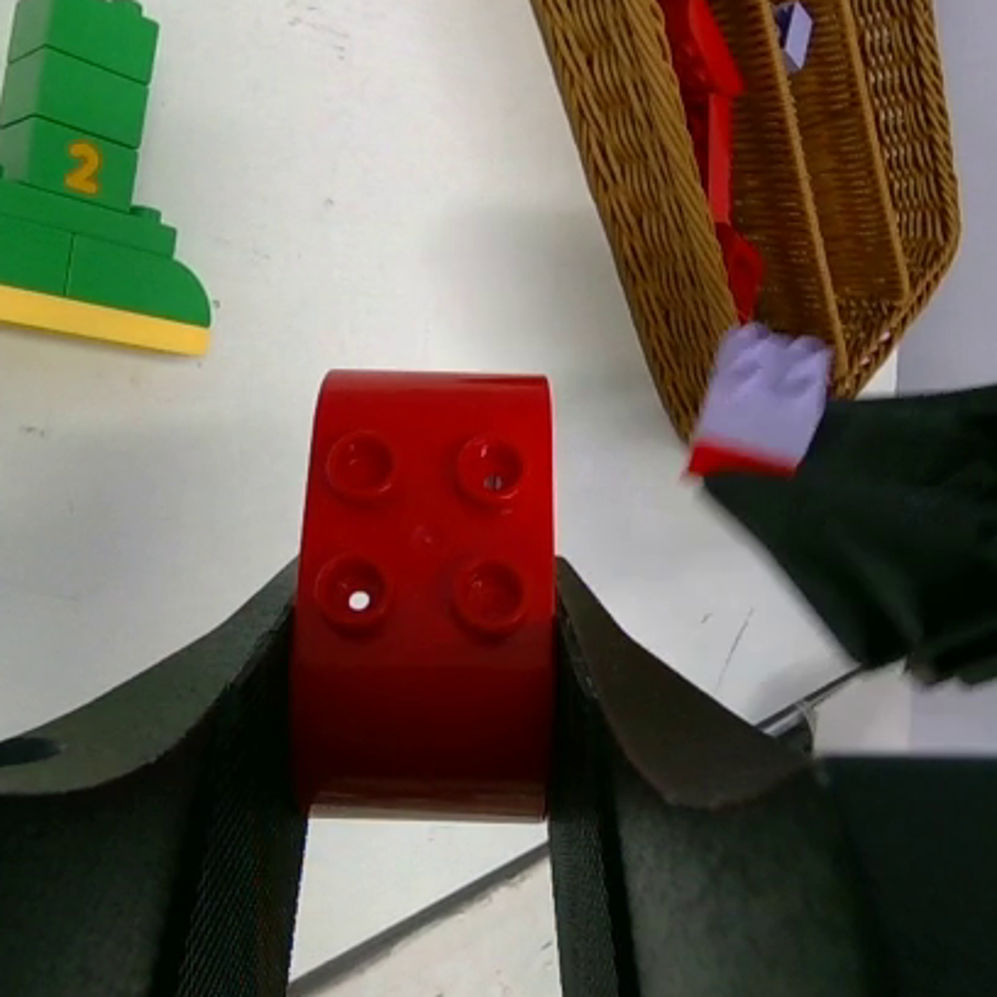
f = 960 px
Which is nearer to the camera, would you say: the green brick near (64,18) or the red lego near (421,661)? It's the red lego.
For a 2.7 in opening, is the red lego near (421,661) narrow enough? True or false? true
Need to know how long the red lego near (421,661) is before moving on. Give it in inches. Looks like 2.1 in.
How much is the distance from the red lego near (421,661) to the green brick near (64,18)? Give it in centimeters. I'd say 23.7 cm.
